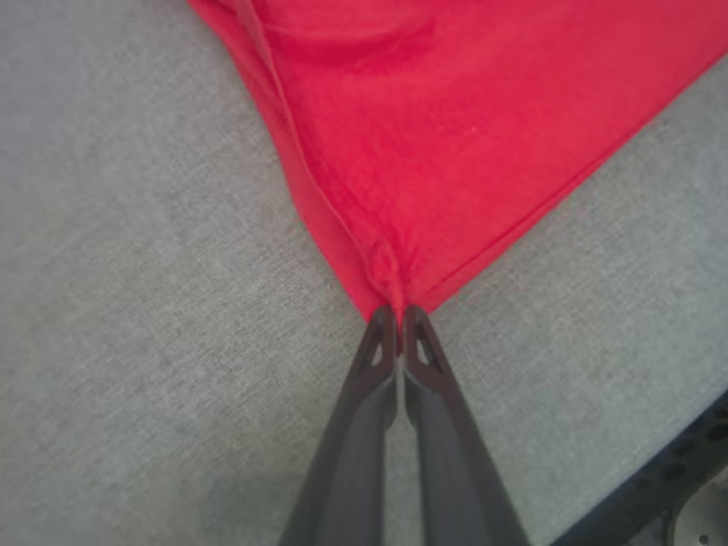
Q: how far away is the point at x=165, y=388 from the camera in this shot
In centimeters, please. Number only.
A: 13.1
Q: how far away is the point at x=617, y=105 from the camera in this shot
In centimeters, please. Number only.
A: 12.8
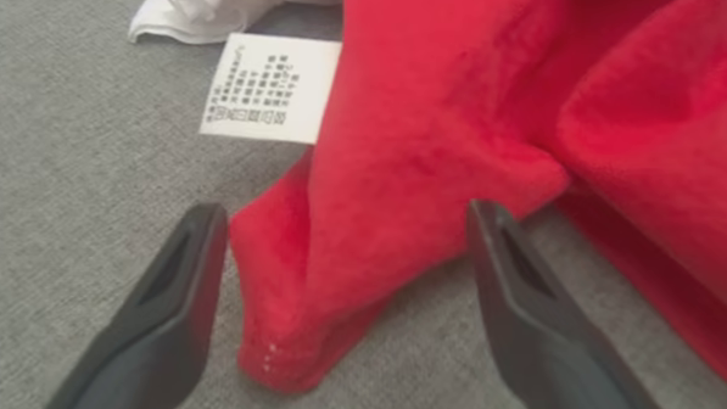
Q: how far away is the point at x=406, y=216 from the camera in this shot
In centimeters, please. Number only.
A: 11.4
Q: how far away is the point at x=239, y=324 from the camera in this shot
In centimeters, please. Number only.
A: 13.3
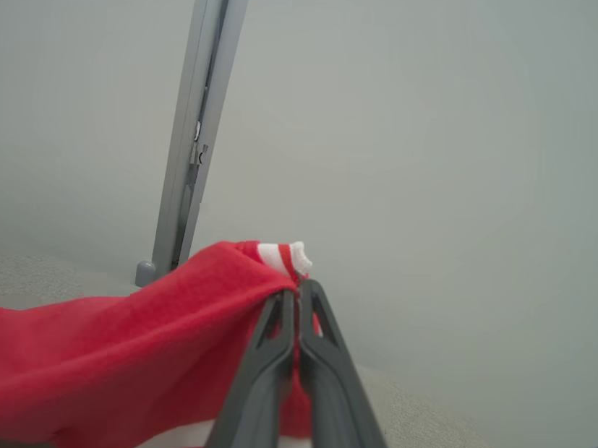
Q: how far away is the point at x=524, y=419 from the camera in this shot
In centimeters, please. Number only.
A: 69.7
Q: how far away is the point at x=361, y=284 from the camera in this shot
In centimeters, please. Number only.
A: 66.9
